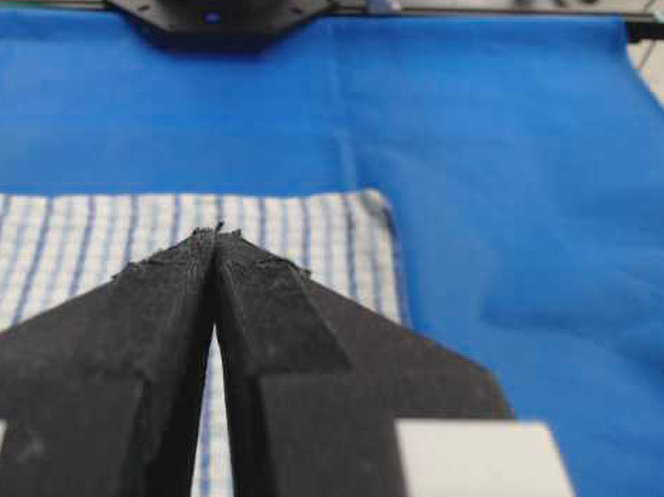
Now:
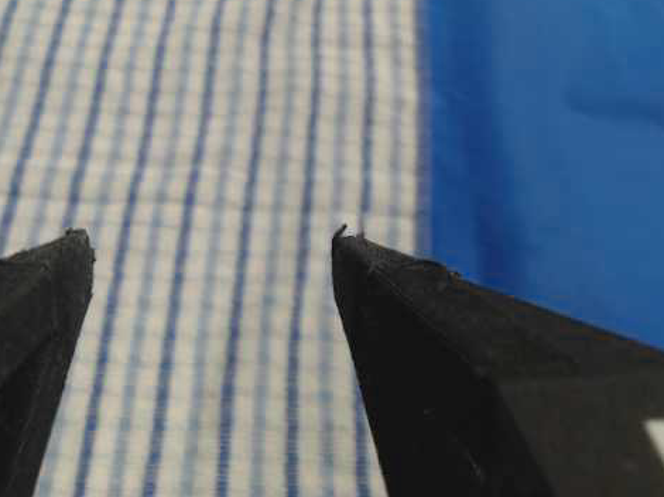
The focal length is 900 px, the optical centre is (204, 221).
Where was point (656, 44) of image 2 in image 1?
[532, 276]
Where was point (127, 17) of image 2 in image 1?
hidden
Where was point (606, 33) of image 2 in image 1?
[489, 270]
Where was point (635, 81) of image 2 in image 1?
[518, 308]
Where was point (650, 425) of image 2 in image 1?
moved
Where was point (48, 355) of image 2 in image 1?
on the gripper
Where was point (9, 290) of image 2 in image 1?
on the gripper
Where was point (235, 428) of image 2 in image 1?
out of view
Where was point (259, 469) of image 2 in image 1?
out of view
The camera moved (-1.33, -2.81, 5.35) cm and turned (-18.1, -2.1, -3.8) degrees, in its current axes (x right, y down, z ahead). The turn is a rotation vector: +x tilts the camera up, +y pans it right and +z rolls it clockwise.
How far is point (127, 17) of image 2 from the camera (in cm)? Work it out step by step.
Match in image 1: hidden, so can't triangulate
Depth ≈ 43.9 cm
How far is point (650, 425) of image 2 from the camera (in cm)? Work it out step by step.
Match in image 1: it moved, so can't triangulate
Depth ≈ 8.7 cm
